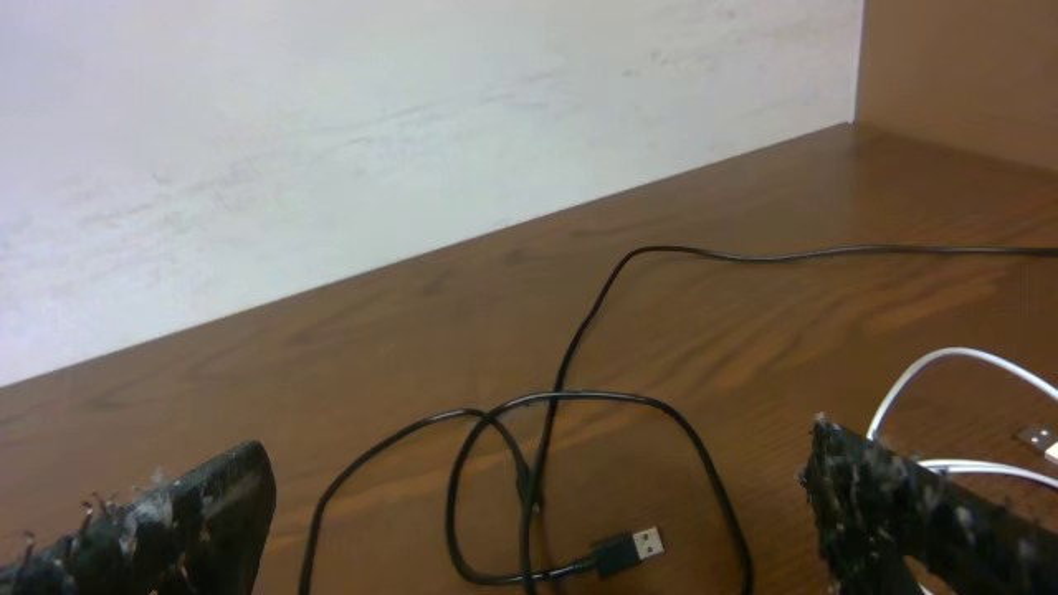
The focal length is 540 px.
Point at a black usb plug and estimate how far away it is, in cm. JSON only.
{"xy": [619, 552], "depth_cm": 25.5}
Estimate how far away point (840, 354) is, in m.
0.342
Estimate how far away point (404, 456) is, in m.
0.349
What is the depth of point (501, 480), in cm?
31.6
